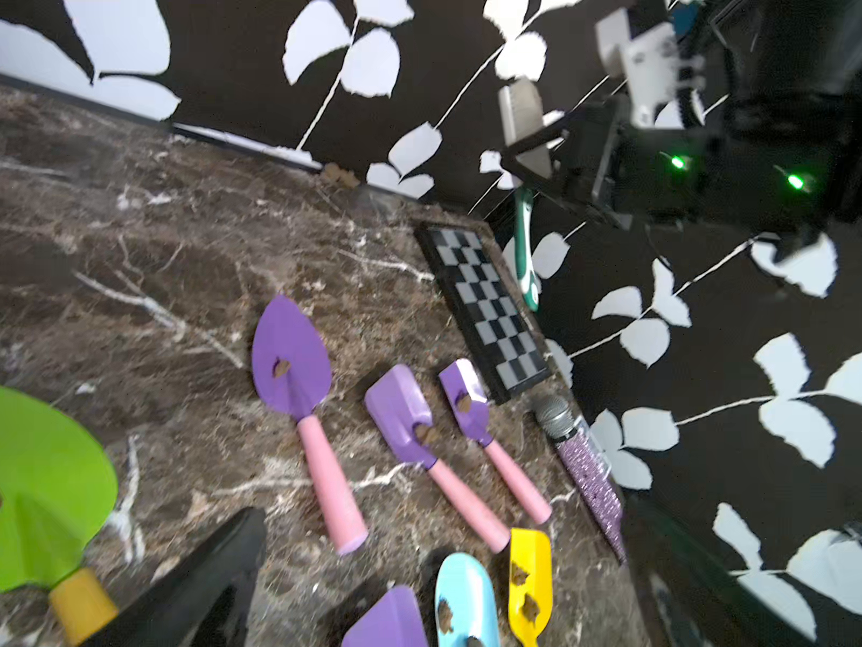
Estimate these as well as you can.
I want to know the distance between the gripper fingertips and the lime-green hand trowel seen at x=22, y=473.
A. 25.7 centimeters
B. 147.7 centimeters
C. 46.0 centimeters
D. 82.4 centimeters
A
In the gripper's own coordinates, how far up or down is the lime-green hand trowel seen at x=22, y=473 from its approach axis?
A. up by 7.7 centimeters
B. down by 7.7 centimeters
B
